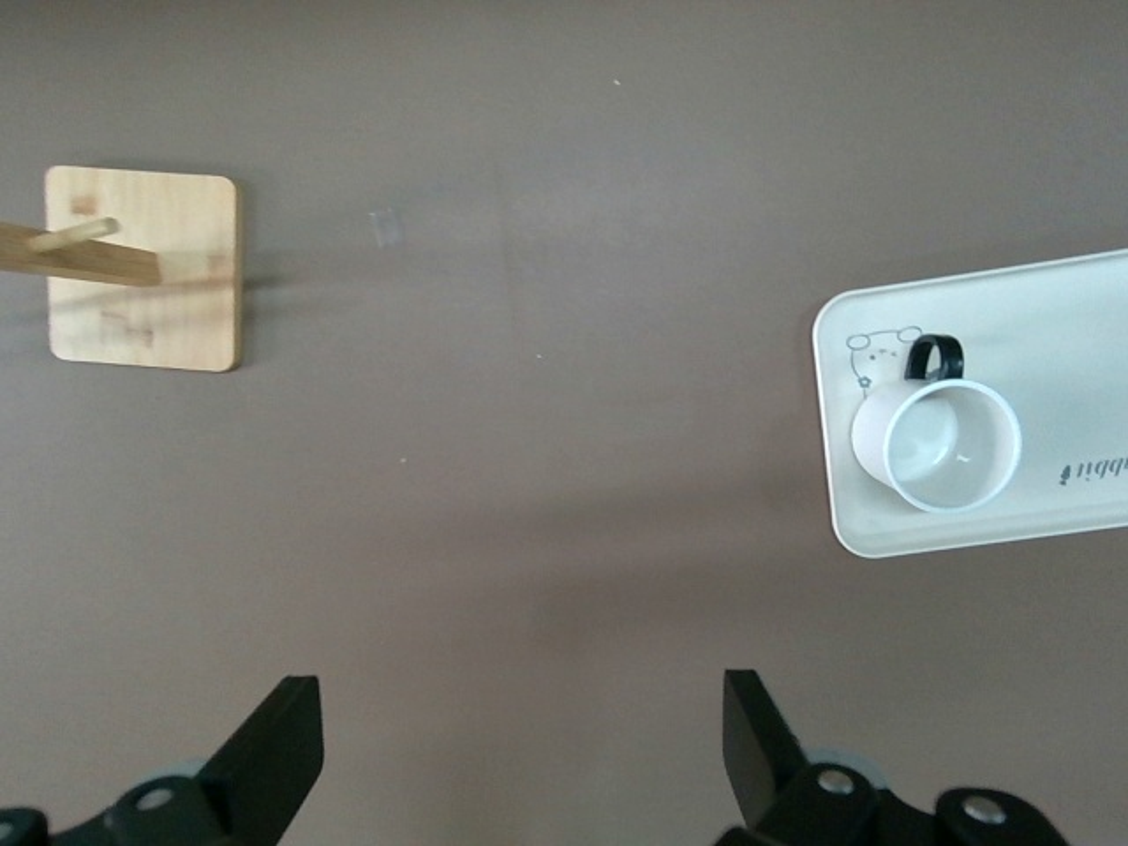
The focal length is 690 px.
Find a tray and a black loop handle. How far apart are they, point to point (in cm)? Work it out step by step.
Tray: pixel (1040, 326), depth ≈ 54.2 cm
Black loop handle: pixel (945, 344), depth ≈ 48.4 cm
Gap across the image ≈ 11.1 cm
Depth gap = 54.2 - 48.4 = 5.8 cm
Distance = √(gap across the image² + depth gap²) = √(11.1² + 5.8²) = 12.5 cm
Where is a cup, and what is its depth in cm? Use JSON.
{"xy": [938, 436], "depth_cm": 55.5}
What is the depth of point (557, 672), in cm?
59.6
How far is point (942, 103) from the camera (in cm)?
52.6
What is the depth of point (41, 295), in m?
0.580
